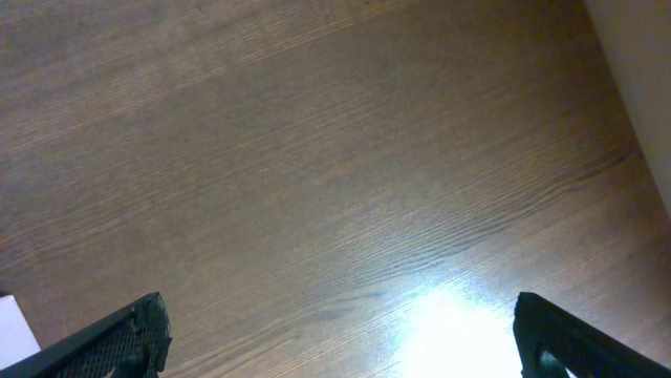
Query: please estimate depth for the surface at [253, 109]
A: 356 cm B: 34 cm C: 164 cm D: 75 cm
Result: B: 34 cm
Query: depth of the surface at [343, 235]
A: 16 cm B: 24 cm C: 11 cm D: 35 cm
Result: D: 35 cm
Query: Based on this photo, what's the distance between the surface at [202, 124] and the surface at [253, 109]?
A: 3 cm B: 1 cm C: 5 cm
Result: C: 5 cm
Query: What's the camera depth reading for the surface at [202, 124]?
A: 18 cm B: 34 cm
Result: B: 34 cm
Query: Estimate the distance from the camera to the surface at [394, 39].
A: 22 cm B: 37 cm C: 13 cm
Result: B: 37 cm
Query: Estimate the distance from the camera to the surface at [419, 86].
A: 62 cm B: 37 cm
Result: B: 37 cm
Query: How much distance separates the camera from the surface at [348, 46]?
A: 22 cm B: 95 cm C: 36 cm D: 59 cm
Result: C: 36 cm
